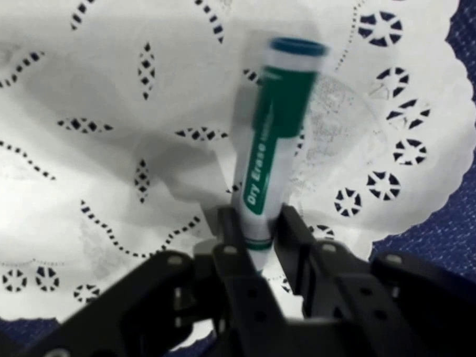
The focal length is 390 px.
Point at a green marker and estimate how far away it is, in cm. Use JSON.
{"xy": [293, 61], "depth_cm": 12.6}
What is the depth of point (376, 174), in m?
0.16
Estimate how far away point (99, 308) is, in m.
0.10
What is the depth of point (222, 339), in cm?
9.0
